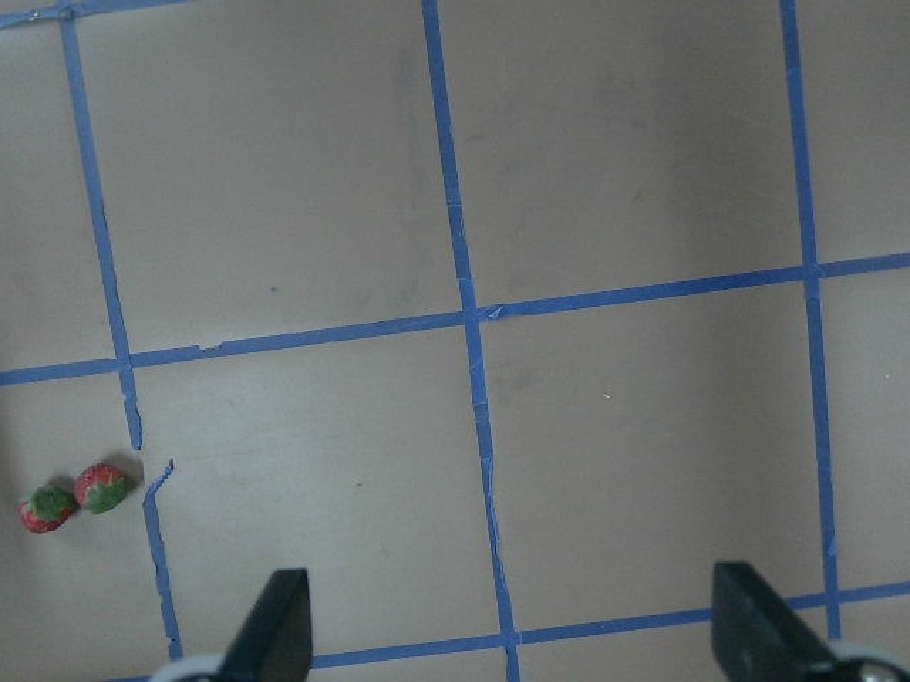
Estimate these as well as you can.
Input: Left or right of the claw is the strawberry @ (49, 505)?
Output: left
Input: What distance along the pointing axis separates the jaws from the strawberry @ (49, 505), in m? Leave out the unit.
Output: 0.273
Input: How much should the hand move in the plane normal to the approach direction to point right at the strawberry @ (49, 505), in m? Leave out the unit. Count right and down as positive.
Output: [-0.290, 0.081]
